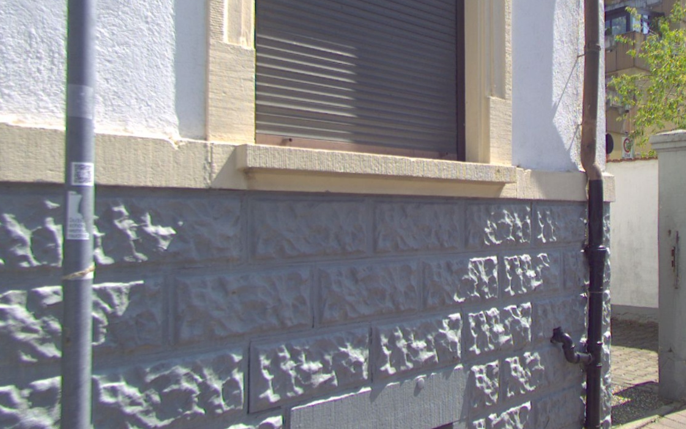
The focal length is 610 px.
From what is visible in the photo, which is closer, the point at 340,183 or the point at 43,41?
the point at 43,41

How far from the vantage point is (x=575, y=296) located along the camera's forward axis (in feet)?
26.5

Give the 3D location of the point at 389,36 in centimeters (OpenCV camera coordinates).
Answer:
(20, -73, 258)

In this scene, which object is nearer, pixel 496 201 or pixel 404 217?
pixel 404 217

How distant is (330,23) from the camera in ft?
7.97

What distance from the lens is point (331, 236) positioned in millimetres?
2225

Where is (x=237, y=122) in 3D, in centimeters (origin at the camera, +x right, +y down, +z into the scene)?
(-34, -29, 205)

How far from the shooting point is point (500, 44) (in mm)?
2852

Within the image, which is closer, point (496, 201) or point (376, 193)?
point (376, 193)

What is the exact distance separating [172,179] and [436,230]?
1.10 metres

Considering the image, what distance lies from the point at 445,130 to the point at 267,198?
1.07 meters

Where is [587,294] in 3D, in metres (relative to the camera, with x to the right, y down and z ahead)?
(3.31, 1.05, 7.92)

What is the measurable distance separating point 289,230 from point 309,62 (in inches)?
25.7

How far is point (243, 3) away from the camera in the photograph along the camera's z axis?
209 centimetres

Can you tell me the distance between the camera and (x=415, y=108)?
8.76ft

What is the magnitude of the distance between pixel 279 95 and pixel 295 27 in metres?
0.27

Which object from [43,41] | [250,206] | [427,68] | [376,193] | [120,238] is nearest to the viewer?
[43,41]

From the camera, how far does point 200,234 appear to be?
1.94 metres

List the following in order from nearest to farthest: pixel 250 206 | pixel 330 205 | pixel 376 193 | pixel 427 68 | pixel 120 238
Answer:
pixel 120 238, pixel 250 206, pixel 330 205, pixel 376 193, pixel 427 68

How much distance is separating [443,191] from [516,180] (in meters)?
0.52

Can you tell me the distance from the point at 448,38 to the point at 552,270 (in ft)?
20.6

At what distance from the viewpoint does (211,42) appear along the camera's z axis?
202 cm

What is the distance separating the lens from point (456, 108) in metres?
2.84
